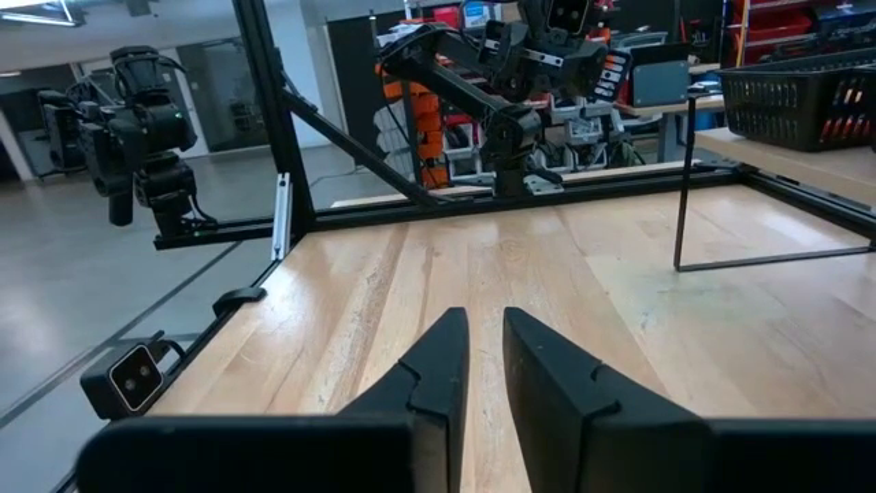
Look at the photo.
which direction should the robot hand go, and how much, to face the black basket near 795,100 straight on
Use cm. right by 22.7 and up by 4.5
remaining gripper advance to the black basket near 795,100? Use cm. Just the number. 21.5
